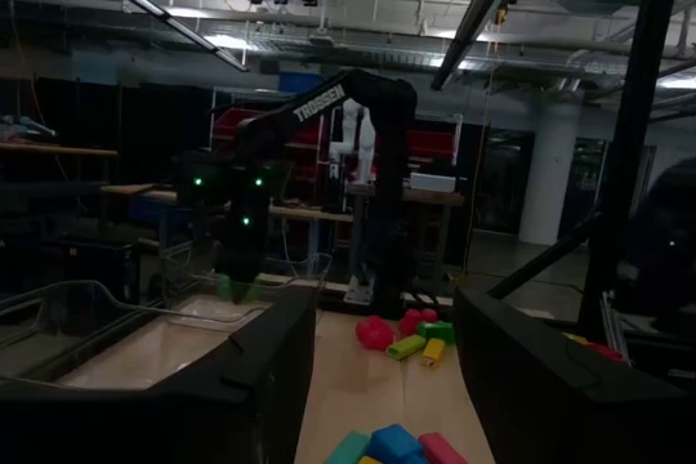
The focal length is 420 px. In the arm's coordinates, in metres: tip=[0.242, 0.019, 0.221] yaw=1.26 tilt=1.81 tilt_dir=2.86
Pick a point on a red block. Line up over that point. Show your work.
Red block: at (432, 445)
Spot straight below the gripper: below the picture
Gap right in the picture ≈ 0.092 m
Gap up in the picture ≈ 0.270 m
Picture right, in the arm's axes = (cos(yaw), sin(yaw)) = (cos(1.26), sin(1.26)) = (0.306, 0.952)
Picture up, in the arm's axes = (-sin(yaw), cos(yaw)) = (-0.952, 0.306)
Move = gap right × picture right + gap up × picture up = 0.092 × (0.306, 0.952) + 0.270 × (-0.952, 0.306) = (-0.229, 0.170) m
Target = tip + move = (0.242, 0.019) + (-0.229, 0.170) = (0.013, 0.189) m
Length of the move = √((-0.229)² + 0.170²) = 0.285 m
Lined up to begin with (within 0.02 m)? 0.285 ≥ 0.02, so no
